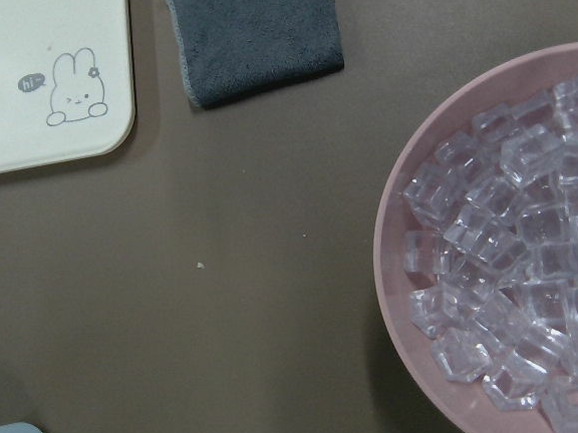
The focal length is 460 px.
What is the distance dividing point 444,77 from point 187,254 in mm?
230

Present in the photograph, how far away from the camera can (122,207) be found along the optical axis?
37.9cm

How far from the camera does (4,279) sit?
0.400 metres

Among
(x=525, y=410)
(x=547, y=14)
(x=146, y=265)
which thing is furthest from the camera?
(x=146, y=265)

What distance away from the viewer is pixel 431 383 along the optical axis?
0.743ft

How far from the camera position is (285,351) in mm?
336

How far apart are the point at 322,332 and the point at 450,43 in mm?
224

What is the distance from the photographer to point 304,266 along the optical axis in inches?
13.32

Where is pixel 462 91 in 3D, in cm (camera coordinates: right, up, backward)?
(8.5, 6.1, -22.8)

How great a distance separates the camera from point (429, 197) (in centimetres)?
26.1

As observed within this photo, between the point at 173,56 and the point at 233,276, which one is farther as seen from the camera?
the point at 173,56

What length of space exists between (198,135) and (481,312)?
24.1cm

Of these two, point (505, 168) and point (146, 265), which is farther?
point (146, 265)

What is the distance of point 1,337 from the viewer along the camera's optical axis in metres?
0.396

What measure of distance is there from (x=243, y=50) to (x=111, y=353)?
259 mm

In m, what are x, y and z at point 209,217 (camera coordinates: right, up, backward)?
(-0.062, 0.000, -0.360)

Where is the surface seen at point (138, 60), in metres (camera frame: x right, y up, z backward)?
(-0.125, 0.130, -0.388)

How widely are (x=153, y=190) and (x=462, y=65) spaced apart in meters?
0.250

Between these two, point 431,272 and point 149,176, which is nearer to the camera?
point 431,272

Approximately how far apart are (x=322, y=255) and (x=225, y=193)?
0.293 feet

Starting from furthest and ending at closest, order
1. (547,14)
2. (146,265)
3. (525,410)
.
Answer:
(146,265)
(547,14)
(525,410)

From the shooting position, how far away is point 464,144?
258mm

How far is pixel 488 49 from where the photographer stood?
32.2 centimetres
